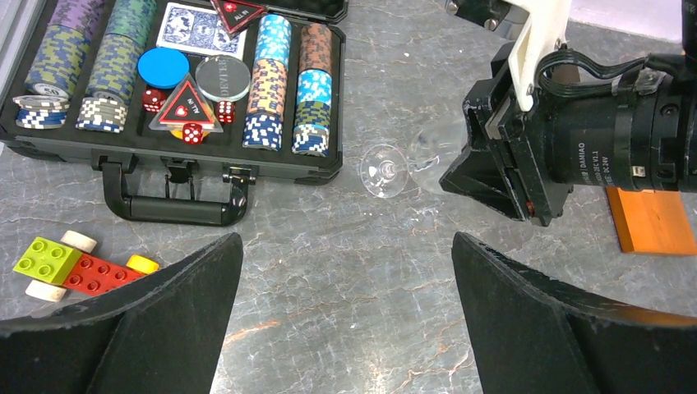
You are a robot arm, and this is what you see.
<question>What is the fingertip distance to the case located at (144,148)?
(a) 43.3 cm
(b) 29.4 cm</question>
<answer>b</answer>
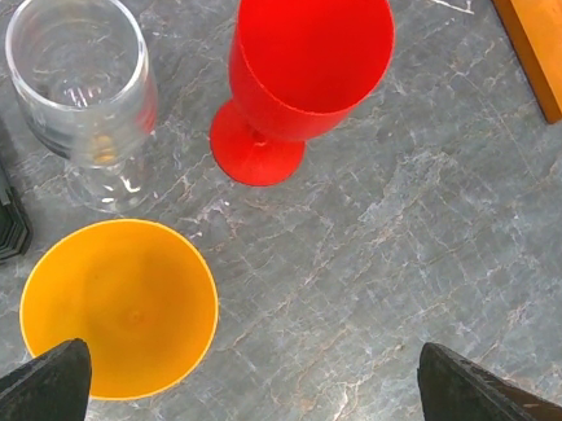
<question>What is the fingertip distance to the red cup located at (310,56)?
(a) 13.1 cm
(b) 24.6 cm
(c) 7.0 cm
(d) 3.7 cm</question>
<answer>b</answer>
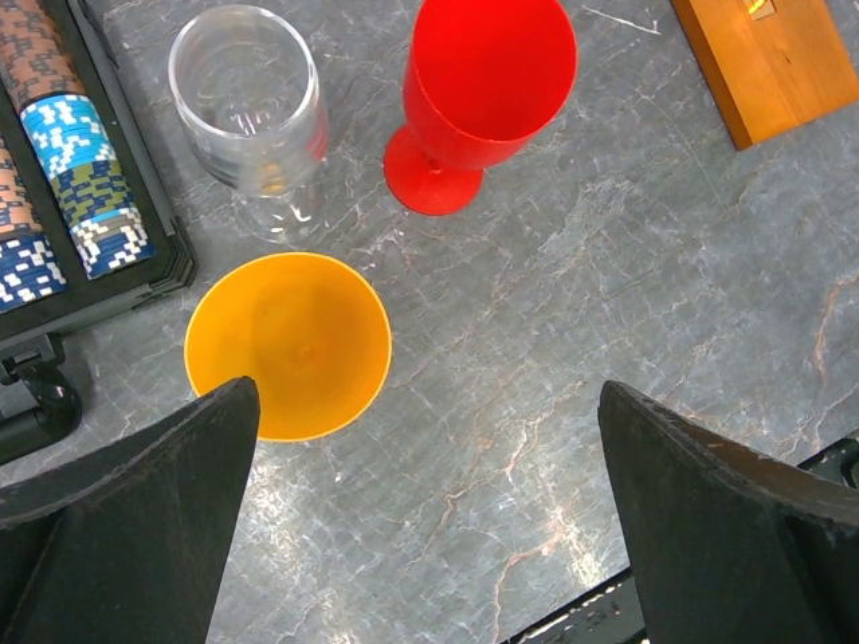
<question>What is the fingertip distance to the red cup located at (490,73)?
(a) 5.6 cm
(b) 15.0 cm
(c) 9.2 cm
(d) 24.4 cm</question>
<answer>d</answer>
